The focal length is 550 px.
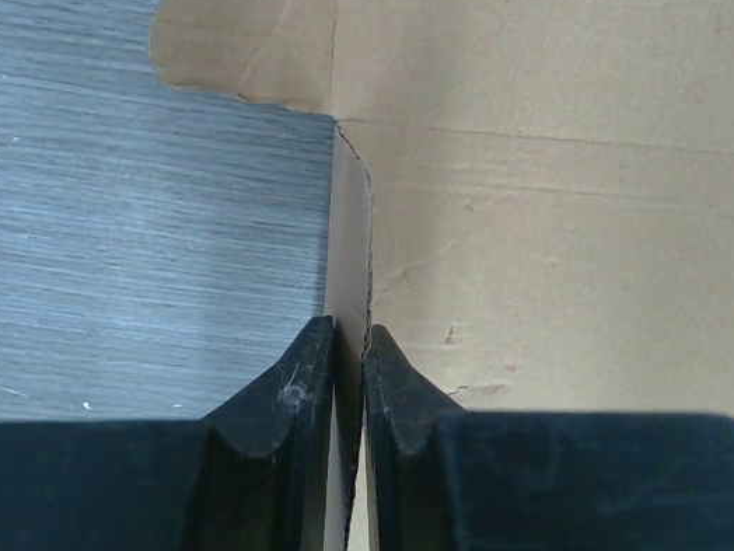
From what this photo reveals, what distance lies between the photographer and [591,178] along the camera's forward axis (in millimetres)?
193

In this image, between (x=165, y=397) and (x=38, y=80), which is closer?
(x=38, y=80)

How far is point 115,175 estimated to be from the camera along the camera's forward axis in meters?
0.18

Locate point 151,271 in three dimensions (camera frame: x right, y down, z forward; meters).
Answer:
(-0.079, -0.002, 0.198)

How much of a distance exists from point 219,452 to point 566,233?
0.594 ft

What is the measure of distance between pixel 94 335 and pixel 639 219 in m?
0.21

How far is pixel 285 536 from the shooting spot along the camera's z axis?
0.07 m

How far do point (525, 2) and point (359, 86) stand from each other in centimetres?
5.8

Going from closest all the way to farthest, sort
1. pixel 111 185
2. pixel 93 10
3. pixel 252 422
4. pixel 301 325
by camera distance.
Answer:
pixel 252 422, pixel 93 10, pixel 111 185, pixel 301 325

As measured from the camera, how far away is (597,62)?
0.18m

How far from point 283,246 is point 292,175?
26 mm

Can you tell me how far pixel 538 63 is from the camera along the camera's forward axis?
0.18 m

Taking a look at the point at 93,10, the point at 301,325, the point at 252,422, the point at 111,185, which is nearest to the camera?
the point at 252,422

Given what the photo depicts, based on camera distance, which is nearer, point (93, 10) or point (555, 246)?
point (93, 10)

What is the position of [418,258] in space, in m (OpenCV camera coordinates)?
(0.018, -0.006, 0.198)

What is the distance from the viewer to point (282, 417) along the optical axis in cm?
8.3

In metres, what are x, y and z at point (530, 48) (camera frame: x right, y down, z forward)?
(0.052, -0.073, 0.175)

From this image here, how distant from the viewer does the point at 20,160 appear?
7.03 inches

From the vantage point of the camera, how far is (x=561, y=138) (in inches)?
7.35

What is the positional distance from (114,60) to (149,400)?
0.13 m

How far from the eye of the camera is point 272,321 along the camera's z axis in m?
0.21

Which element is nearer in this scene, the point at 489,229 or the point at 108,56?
the point at 108,56

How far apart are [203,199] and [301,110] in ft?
0.15
